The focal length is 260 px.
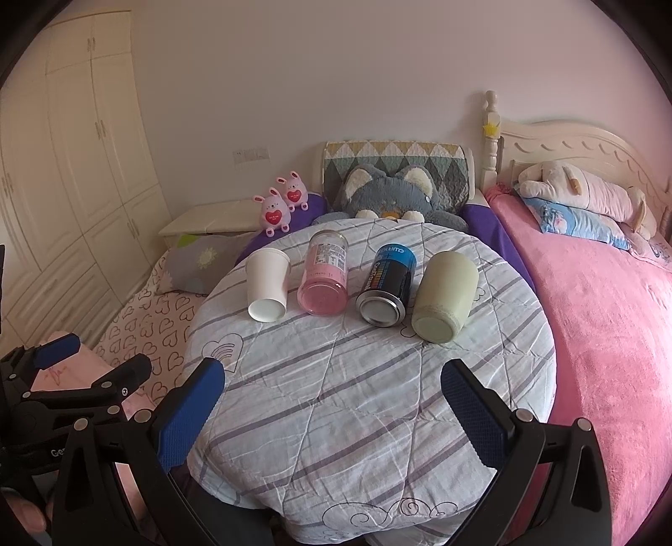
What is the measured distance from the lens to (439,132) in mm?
1002

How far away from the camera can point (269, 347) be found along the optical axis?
0.321 meters

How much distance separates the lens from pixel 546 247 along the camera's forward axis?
66.0cm

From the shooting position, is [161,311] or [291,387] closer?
[291,387]

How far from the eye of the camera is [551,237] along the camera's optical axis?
0.698 meters

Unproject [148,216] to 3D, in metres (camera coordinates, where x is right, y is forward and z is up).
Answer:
(-1.425, 1.599, 0.559)

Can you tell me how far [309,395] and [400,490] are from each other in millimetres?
141

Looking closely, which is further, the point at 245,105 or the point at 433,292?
the point at 245,105

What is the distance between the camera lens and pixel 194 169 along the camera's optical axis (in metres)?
1.503

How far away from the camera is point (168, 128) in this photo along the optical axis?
131.8 centimetres

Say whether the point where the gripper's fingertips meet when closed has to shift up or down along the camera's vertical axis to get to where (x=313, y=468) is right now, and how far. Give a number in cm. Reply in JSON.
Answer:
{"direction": "down", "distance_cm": 13.3}

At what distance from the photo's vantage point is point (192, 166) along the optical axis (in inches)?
58.60

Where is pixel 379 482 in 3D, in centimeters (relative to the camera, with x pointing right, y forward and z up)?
(4.4, 18.2, -17.4)

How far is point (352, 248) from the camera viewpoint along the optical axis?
487 millimetres

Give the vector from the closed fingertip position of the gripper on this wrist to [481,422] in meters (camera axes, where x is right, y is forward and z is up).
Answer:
(0.051, -0.059, -0.010)

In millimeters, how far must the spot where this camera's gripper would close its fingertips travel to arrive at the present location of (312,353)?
188

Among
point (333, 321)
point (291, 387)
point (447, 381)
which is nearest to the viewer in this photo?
point (447, 381)

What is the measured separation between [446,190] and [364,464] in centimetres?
107.3

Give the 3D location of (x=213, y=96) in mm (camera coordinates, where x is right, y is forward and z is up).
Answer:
(-710, 1135, 1162)

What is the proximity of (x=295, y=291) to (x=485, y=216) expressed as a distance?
829 millimetres

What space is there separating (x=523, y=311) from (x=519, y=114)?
1163 mm

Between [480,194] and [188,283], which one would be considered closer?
[480,194]

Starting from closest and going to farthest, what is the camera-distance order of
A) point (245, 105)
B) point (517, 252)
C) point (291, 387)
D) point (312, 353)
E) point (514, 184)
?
point (291, 387), point (312, 353), point (517, 252), point (514, 184), point (245, 105)

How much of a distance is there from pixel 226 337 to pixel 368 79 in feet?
4.132

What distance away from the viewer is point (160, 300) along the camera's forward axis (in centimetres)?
114.5

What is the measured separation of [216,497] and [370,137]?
1.430 metres

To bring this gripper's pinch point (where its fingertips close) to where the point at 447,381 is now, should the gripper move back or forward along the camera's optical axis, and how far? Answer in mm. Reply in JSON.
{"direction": "back", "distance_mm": 27}
